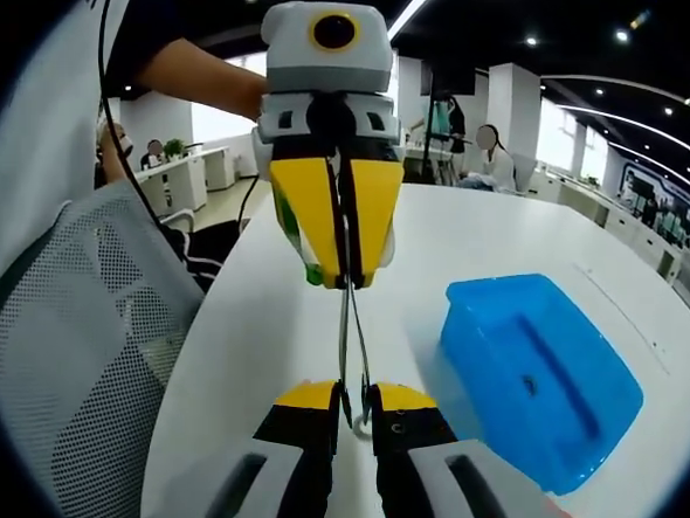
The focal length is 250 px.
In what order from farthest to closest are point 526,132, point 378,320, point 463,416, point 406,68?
point 406,68, point 526,132, point 378,320, point 463,416

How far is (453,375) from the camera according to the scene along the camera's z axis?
15.8cm

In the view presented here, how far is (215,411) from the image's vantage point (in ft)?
0.422

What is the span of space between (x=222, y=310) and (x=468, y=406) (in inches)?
9.02

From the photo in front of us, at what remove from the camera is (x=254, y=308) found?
0.225 meters

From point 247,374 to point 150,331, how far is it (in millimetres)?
122

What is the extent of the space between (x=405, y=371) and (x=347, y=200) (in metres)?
0.135

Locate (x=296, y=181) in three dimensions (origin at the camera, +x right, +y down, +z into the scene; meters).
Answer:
(-0.018, -0.029, 0.087)

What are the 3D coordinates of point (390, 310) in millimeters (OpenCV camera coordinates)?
(42, 48, 224)

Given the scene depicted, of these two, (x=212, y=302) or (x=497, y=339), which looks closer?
(x=497, y=339)

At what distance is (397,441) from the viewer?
0.059 metres

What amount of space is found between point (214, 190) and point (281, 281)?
4.180 metres

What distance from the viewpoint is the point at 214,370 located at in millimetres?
159

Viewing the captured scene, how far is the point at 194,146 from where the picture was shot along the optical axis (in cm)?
330.6

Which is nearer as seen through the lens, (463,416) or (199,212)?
(463,416)

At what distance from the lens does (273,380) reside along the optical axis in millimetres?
157

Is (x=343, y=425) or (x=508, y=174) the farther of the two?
(x=508, y=174)

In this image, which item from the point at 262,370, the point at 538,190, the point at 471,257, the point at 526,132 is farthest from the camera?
the point at 526,132

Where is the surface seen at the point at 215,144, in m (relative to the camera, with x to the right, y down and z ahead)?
(-2.375, -2.115, 3.733)

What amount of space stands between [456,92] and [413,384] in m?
1.891

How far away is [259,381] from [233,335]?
0.056 metres

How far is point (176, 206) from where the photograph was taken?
9.062ft

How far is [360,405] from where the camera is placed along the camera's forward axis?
0.465 ft
